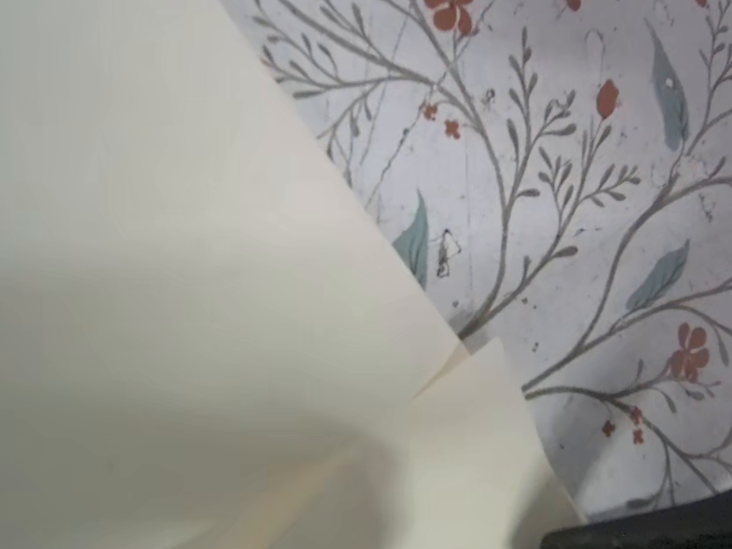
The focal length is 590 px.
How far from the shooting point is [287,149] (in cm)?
10.7

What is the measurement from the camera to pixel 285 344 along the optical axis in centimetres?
10.5

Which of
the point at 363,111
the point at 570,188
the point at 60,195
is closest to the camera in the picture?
the point at 60,195

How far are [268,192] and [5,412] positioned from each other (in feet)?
0.156

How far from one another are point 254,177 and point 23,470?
0.170 feet

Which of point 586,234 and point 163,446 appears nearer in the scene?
point 163,446

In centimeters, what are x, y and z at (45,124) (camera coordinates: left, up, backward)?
(4.6, 2.1, -9.2)

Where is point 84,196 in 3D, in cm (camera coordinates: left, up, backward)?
(4.1, 1.1, -9.4)

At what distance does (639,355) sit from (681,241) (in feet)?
0.106

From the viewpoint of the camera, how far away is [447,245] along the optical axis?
120mm

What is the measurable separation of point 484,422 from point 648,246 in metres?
0.063

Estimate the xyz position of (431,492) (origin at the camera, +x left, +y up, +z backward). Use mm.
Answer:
(-13, -40, -117)

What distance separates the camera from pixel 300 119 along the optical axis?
109 mm

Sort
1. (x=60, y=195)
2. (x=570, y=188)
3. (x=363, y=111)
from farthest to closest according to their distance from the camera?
(x=570, y=188), (x=363, y=111), (x=60, y=195)

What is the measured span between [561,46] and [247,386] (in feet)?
0.324

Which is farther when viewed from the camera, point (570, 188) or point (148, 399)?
point (570, 188)

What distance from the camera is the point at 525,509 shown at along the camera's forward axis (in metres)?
0.126

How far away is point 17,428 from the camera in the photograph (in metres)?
0.091

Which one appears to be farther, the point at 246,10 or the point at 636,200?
the point at 636,200

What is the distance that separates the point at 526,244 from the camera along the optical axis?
0.421 ft

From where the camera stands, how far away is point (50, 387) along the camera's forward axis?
0.304ft

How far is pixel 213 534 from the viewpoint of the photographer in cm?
10.2
